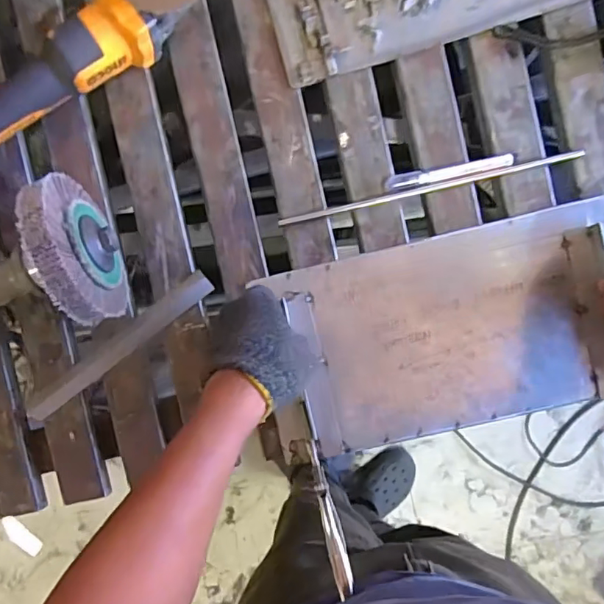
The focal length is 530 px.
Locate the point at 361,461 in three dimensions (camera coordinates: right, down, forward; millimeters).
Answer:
(161, 440, 1428)

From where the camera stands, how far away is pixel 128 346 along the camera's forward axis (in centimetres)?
56.3

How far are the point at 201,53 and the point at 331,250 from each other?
0.246 meters

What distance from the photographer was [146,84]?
583 millimetres

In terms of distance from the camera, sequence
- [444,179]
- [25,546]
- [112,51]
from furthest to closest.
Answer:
[25,546], [444,179], [112,51]

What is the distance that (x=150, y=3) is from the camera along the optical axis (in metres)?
0.526

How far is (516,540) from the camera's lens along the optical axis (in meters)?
1.375

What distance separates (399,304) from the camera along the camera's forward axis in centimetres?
57.1

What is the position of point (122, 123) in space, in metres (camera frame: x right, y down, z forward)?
(-0.194, -0.188, 0.586)

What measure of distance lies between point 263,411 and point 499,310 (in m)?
0.288

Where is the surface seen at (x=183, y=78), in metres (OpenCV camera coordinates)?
(-0.126, -0.231, 0.583)

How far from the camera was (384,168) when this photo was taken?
58.2cm

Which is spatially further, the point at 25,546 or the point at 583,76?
the point at 25,546

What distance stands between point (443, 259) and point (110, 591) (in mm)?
435

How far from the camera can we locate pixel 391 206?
1.904 ft

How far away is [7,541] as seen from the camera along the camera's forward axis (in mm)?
1382

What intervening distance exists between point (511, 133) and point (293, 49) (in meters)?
0.240

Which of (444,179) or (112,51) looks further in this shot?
(444,179)

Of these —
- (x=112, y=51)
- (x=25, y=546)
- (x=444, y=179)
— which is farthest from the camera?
(x=25, y=546)

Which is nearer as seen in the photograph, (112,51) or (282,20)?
(112,51)

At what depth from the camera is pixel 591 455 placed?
1403mm

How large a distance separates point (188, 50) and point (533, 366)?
1.604 feet

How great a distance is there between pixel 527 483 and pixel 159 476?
1.274 m
